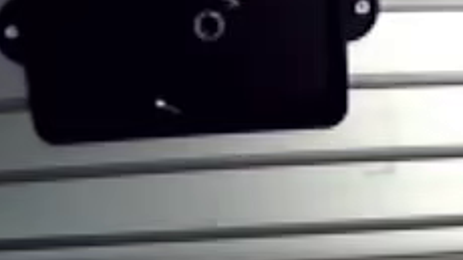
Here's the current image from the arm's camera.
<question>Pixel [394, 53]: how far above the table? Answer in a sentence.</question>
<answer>It's 0.000 meters up.</answer>
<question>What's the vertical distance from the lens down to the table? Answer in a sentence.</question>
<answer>The camera is at 0.490 meters.</answer>
